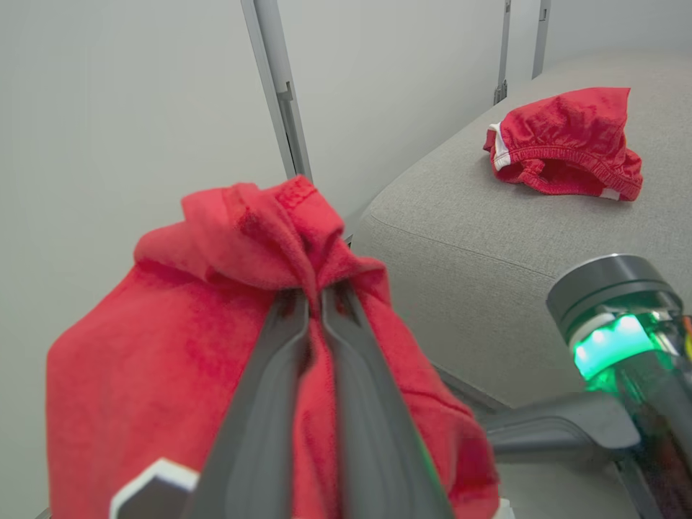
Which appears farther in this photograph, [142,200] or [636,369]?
[142,200]

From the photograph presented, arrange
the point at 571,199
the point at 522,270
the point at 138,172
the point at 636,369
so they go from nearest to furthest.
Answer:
the point at 636,369 < the point at 522,270 < the point at 571,199 < the point at 138,172

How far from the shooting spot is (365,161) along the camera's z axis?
0.90 meters

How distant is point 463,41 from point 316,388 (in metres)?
1.31

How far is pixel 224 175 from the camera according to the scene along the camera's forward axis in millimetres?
599

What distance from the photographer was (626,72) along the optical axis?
775 mm

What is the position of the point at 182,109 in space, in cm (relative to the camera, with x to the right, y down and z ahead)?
(-24.6, -22.7, 50.9)

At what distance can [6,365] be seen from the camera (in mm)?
423

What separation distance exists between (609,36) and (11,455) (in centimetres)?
175.5

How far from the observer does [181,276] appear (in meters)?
0.12

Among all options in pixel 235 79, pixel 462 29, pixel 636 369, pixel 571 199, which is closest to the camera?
pixel 636 369

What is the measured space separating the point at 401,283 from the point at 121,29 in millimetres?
505

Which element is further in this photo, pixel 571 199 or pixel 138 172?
pixel 138 172

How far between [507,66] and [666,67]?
2.386 feet

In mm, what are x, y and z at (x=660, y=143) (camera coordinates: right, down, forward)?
(443, -164, 501)

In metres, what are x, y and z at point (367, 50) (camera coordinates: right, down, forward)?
(0.048, -0.473, 0.781)

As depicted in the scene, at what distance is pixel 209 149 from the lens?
564 mm

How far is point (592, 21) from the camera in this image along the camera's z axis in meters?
1.11

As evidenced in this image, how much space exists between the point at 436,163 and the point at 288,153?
0.29m

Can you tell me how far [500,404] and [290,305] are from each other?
516 mm

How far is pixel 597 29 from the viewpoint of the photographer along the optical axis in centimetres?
111.3

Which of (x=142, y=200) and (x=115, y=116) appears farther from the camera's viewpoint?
(x=142, y=200)

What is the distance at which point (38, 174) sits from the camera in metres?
0.40
